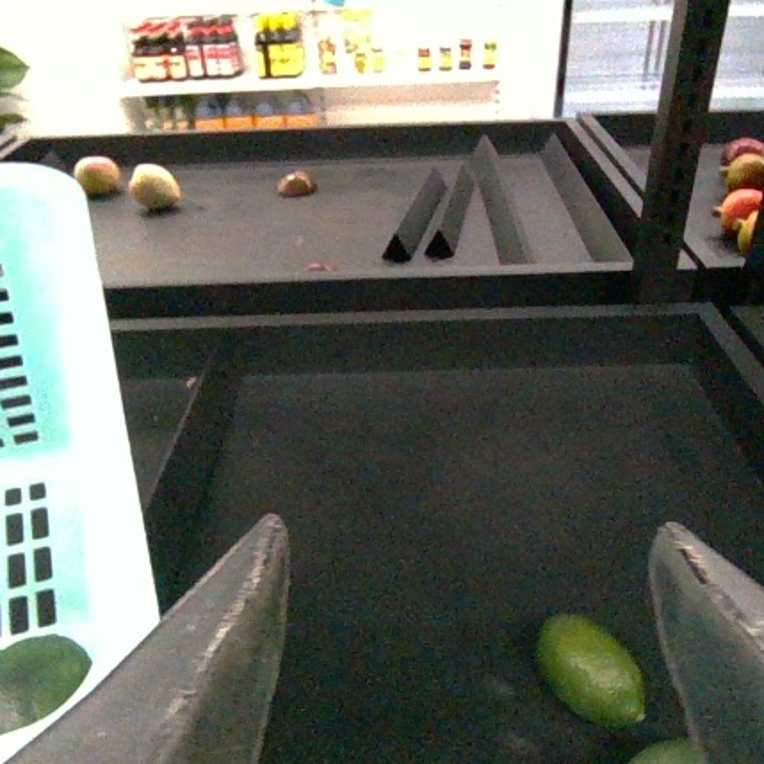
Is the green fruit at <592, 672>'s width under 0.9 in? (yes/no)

no

